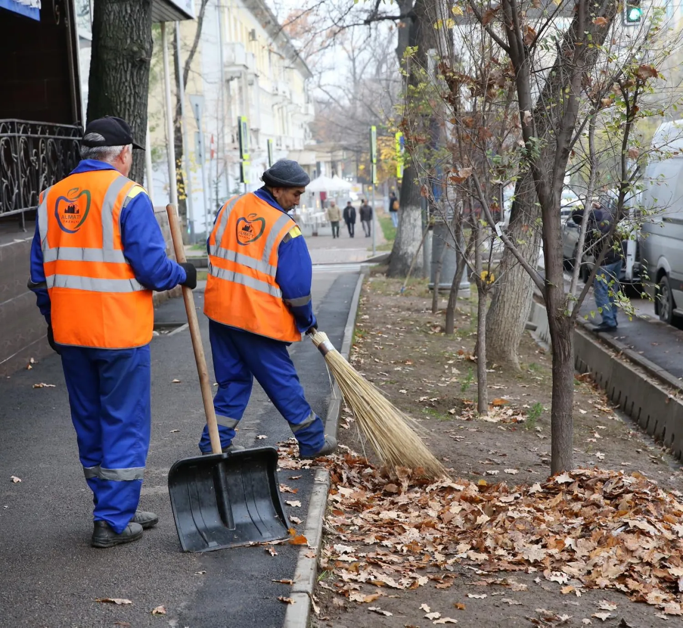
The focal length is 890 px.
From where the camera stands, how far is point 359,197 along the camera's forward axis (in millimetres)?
72000

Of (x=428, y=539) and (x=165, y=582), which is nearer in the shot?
(x=165, y=582)

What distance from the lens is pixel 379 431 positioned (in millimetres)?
5457

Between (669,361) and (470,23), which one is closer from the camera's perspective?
(470,23)

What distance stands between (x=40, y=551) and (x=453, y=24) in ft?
15.2

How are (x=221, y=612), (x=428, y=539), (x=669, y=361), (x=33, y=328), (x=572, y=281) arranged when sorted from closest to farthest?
(x=221, y=612) → (x=428, y=539) → (x=572, y=281) → (x=33, y=328) → (x=669, y=361)

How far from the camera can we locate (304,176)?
5.24 meters

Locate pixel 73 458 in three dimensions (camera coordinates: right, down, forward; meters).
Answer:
(-1.72, 0.93, 5.75)

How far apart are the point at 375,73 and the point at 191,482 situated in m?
42.0

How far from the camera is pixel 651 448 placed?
8.16 meters

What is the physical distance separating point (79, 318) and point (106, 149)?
805 millimetres

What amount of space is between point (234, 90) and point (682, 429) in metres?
35.4

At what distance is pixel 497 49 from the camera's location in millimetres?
6762

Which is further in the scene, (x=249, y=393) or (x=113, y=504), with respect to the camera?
(x=249, y=393)

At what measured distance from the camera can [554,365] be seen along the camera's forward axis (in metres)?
5.88

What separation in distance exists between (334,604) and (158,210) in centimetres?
1106

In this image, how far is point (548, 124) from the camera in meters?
5.80

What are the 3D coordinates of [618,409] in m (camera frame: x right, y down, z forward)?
(3.04, 1.05, 9.82)

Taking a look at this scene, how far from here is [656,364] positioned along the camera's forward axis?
10.5m

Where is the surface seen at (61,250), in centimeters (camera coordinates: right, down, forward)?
(-128, -29, 408)

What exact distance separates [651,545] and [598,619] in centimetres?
79

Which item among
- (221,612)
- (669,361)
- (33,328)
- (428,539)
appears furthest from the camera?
(669,361)

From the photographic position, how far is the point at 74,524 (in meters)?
4.56
